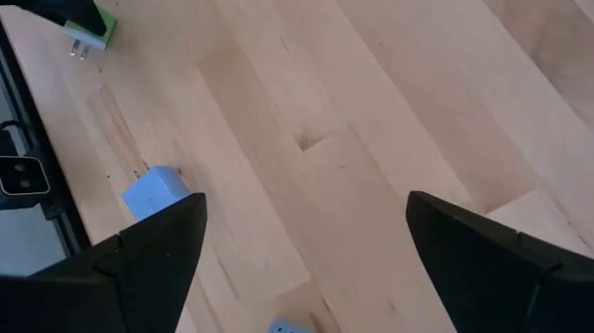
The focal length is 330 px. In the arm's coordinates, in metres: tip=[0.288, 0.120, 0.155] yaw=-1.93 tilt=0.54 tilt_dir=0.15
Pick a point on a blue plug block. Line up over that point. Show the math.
Blue plug block: at (157, 189)
Going straight down, the gripper lands at: (349, 193)
Error right in the picture ~ -0.162 m
Error up in the picture ~ 0.003 m
Picture right, in the arm's axes = (cos(yaw), sin(yaw)) = (cos(-1.93), sin(-1.93)) = (-0.352, -0.936)
Picture up, in the arm's axes = (-sin(yaw), cos(yaw)) = (0.936, -0.352)
Move = error right * picture right + error up * picture up = -0.162 * (-0.352, -0.936) + 0.003 * (0.936, -0.352) = (0.060, 0.151) m
New position = tip + move = (0.288, 0.120) + (0.060, 0.151) = (0.348, 0.271) m
Length of the move = sqrt(0.060**2 + 0.151**2) = 0.162 m
Lined up before moving (within 0.02 m)? 0.162 >= 0.02, so no
